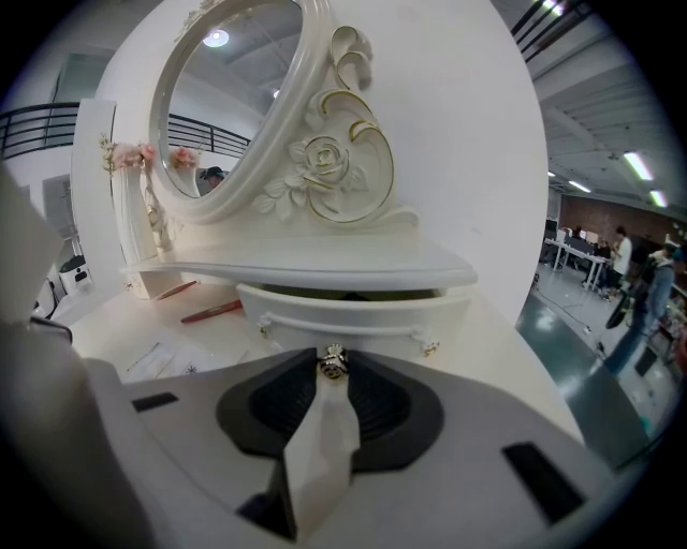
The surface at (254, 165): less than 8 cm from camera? nope
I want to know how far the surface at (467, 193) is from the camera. 17 cm
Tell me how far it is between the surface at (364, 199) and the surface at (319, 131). 11 cm
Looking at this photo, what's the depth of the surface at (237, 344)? 16 cm
